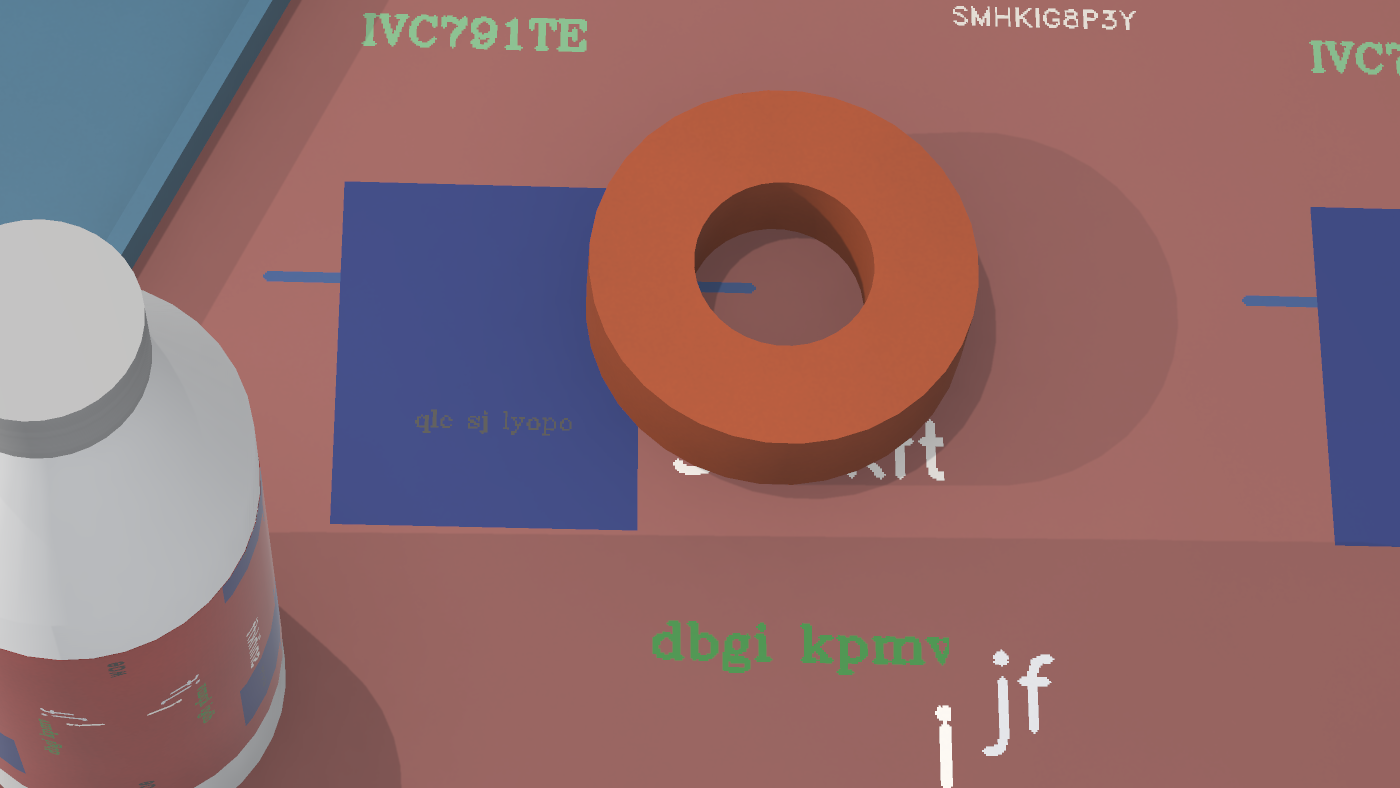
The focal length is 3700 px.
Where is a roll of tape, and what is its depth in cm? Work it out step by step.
Position in the image: (816, 194)
Edge pixels: (742, 480), (817, 95)
Span in pixels = √((817 − 742)² + (480 − 95)²) = 392 px
Real span ≈ 7.2 cm
Distance = focal length × real span / span in pixels = 3700 × 7.2 / 392 = 68.0 cm
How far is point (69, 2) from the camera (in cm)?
68.4
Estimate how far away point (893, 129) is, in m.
0.67
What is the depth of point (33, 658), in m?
0.54
